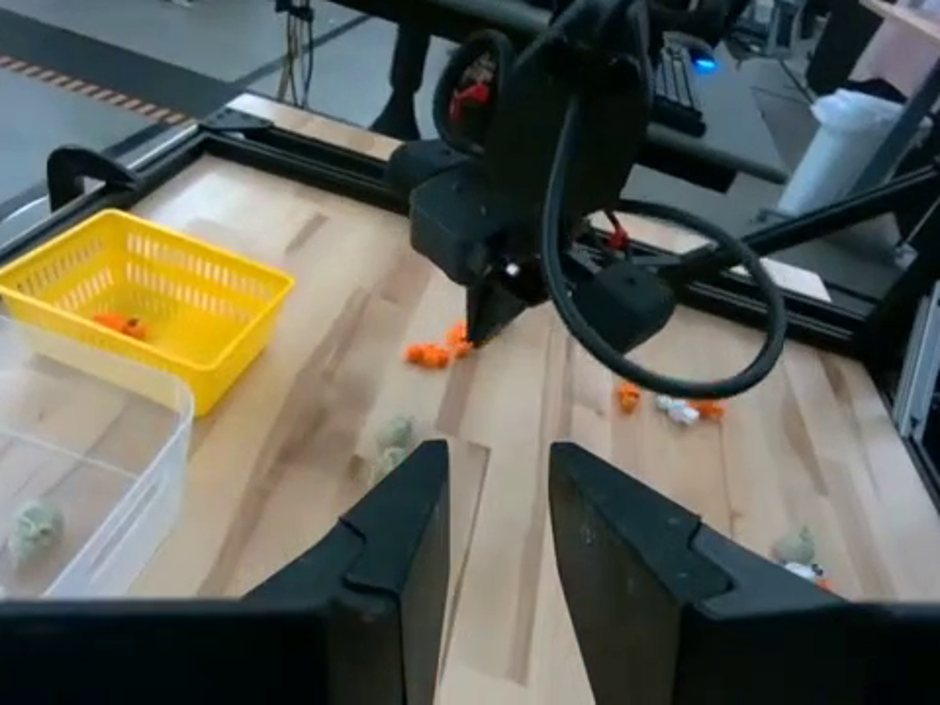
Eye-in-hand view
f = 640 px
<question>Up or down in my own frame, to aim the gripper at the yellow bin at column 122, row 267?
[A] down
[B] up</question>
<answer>[A] down</answer>
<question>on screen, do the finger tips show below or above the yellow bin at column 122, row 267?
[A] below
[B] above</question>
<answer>[A] below</answer>
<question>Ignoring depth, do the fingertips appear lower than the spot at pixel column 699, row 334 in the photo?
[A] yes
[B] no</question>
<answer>[A] yes</answer>
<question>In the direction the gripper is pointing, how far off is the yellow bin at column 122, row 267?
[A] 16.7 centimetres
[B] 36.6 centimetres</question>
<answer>[B] 36.6 centimetres</answer>
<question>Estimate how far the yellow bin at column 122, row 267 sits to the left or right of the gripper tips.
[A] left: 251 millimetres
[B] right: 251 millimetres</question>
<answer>[A] left: 251 millimetres</answer>
